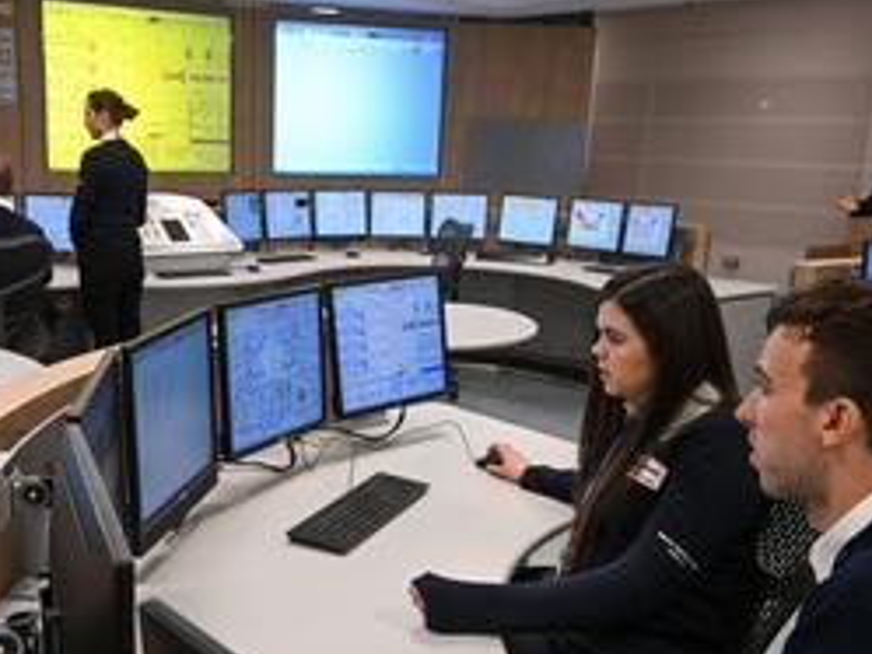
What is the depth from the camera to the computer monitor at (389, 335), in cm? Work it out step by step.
Edge pixels: (389, 274), (389, 410)
Actual size across the line of sight ~ 32.3 cm
Apparent size = 410 - 274 = 136 px
Focal length ~ 930 px
Depth = focal length * actual size / apparent size = 930 * 32.3 / 136 = 220.9 cm
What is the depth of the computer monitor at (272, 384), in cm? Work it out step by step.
Edge pixels: (268, 294), (276, 443)
Actual size across the line of sight ~ 30.7 cm
Apparent size = sqrt((276 - 268)**2 + (443 - 294)**2) = 149 px
Depth = focal length * actual size / apparent size = 930 * 30.7 / 149 = 191.6 cm
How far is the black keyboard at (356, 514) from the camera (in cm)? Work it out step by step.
Edge pixels: (307, 548), (414, 479)
Actual size across the line of sight ~ 24.8 cm
Apparent size = sqrt((414 - 307)**2 + (548 - 479)**2) = 127 px
Depth = focal length * actual size / apparent size = 930 * 24.8 / 127 = 181.6 cm
